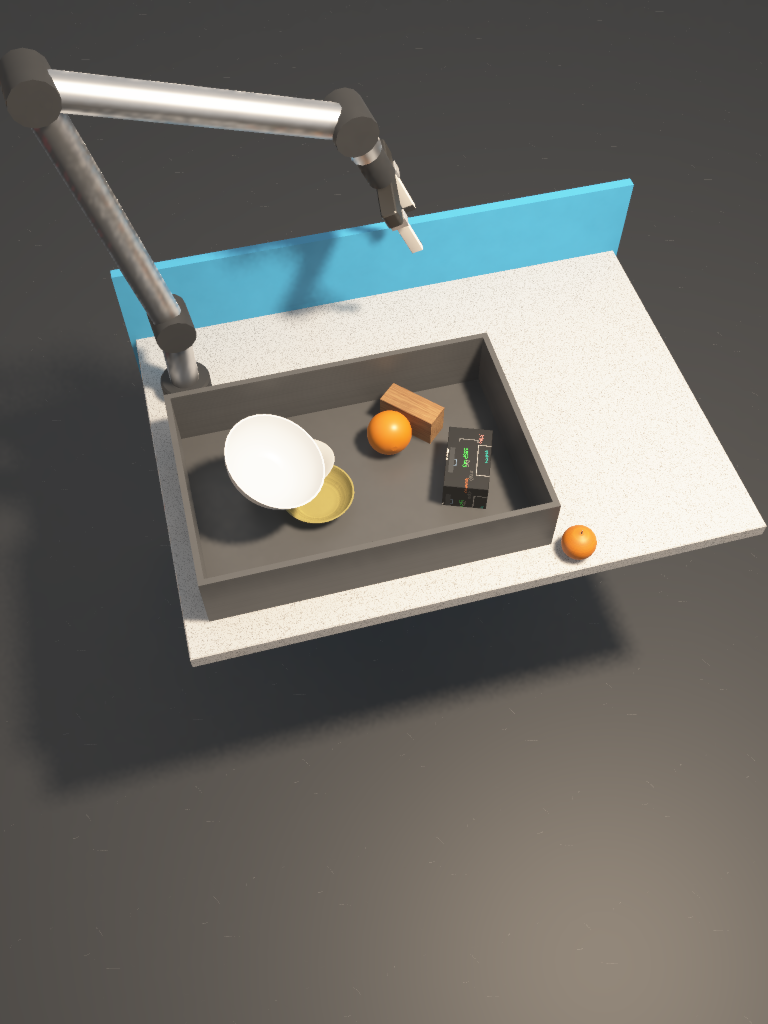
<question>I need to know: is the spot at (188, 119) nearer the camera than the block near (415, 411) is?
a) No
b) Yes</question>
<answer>b</answer>
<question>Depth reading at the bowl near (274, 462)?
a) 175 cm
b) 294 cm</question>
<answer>a</answer>
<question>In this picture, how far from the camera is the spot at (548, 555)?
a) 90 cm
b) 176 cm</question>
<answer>b</answer>
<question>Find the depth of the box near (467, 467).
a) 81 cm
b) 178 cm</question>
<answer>b</answer>
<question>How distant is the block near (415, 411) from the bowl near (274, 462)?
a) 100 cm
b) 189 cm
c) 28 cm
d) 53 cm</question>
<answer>c</answer>
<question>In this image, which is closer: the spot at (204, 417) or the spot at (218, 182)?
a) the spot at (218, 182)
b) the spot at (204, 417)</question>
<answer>b</answer>
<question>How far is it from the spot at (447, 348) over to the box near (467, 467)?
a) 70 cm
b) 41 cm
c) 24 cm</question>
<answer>c</answer>
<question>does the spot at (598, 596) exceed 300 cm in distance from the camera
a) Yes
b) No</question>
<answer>b</answer>
